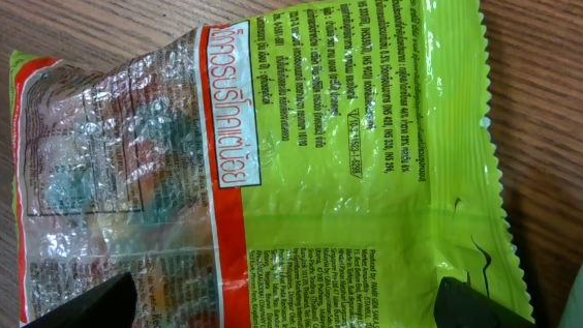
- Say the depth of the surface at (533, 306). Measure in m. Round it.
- 0.10 m
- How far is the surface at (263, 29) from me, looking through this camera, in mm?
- 91 mm
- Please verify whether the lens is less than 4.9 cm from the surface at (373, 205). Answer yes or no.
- no
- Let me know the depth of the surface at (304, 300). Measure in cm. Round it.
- 9 cm
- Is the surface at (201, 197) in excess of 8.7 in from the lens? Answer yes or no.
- no
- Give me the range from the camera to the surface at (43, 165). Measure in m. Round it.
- 0.10 m
